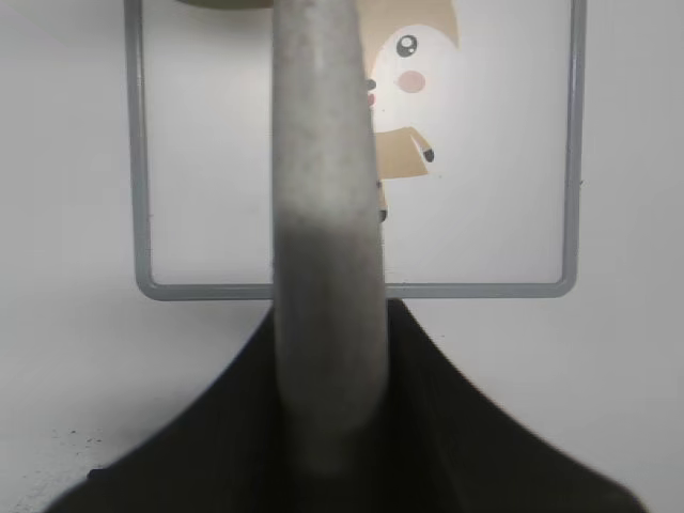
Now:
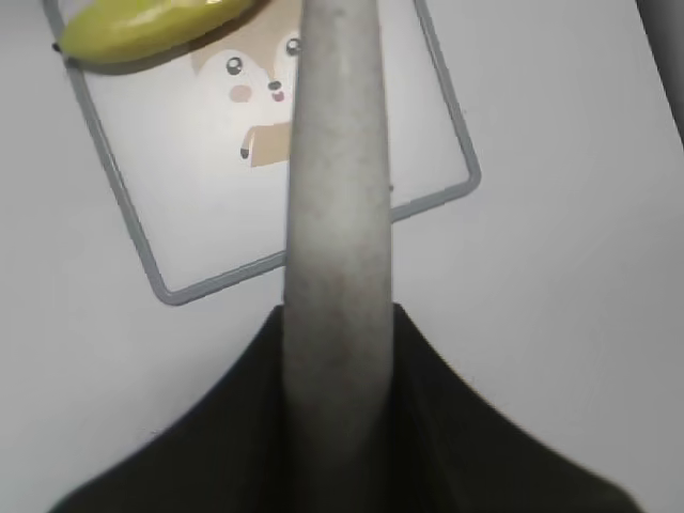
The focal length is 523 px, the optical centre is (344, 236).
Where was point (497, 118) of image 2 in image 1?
[622, 218]
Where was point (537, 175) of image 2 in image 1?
[642, 303]
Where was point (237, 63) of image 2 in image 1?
hidden
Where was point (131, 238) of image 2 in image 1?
[132, 207]
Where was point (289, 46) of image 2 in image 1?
[401, 44]
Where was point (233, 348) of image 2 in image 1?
[206, 377]
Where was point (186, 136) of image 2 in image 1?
[241, 107]
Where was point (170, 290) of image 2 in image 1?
[157, 282]
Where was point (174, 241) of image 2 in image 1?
[182, 227]
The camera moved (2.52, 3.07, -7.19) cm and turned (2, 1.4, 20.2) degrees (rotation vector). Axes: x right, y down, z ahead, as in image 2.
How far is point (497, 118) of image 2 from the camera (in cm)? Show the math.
In image 1: (622, 218)
Lens distortion: small
Without the rotation = (622, 218) rotated by (-2, -1.4, -20.2) degrees = (585, 145)
Parallax in x = 585 - 497 = 88 px
Pixels from centre = 585 - 344 = 241 px
Depth = (focal length × move right - pixels from centre × move ahead) / parallax = (523 × 2.52 - 241 × (-7.19)) / 88 = (1317.96 - (-1732.79)) / 88 = 3050.75 / 88 = 34.7 cm
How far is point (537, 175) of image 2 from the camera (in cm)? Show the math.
In image 1: (642, 303)
Lens distortion: small
Without the rotation = (642, 303) rotated by (-2, -1.4, -20.2) degrees = (634, 216)
Parallax in x = 634 - 537 = 97 px
Pixels from centre = 634 - 344 = 290 px
Depth = (focal length × move right - pixels from centre × move ahead) / parallax = (523 × 2.52 - 290 × (-7.19)) / 97 = (1317.96 - (-2085.1)) / 97 = 3403.06 / 97 = 35.1 cm
